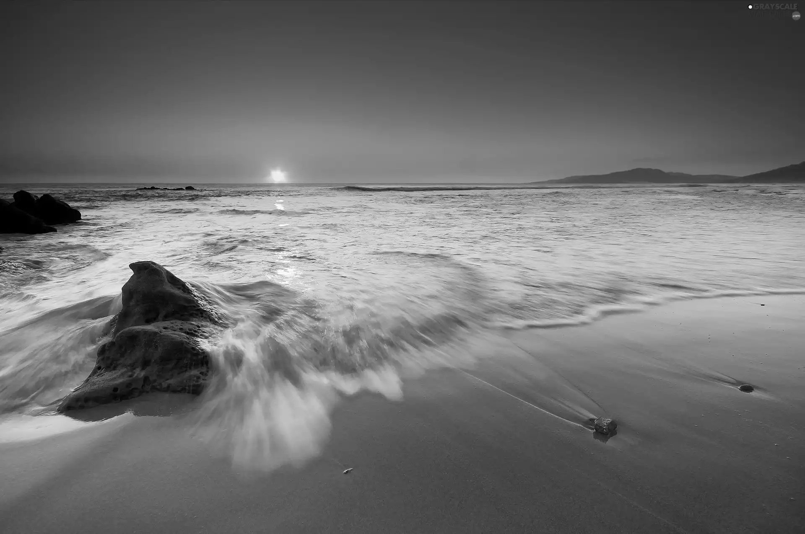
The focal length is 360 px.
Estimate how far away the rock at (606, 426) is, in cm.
185.5
